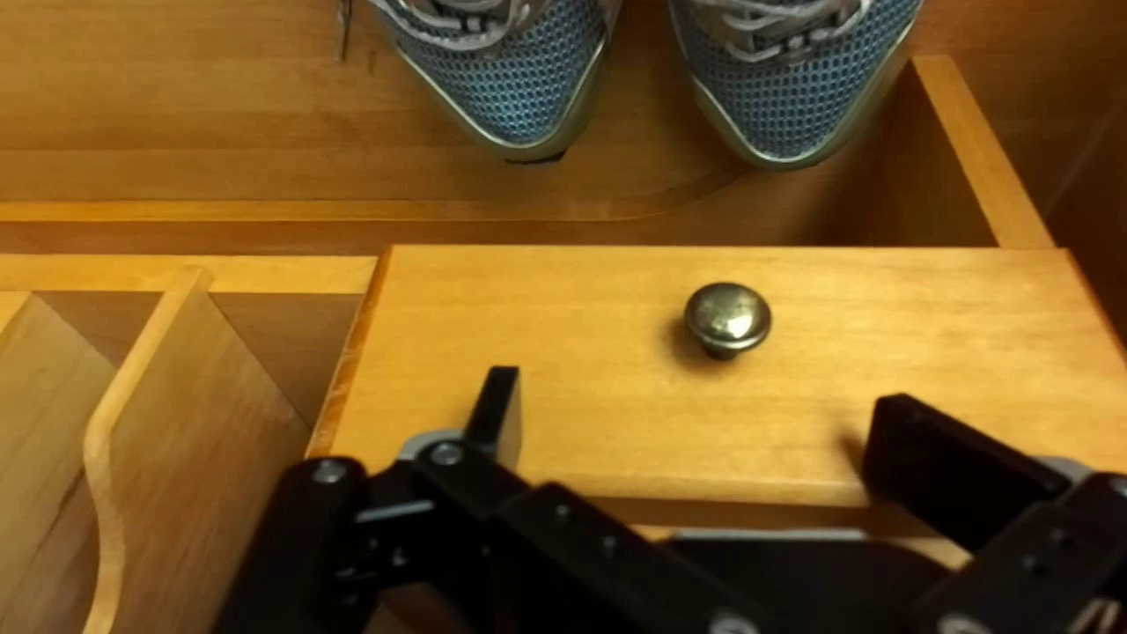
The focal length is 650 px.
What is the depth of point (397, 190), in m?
0.403
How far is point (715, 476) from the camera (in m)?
0.153
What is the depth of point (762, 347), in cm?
17.6
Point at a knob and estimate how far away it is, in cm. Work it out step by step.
Position in the image: (725, 309)
Endpoints: (693, 335), (763, 299)
Size in pixels = √((763 - 693)² + (335 - 299)²) = 79 px
True size ≈ 2.0 cm
Depth = focal length × true size / size in pixels = 650 × 2.0 / 79 = 16.5 cm
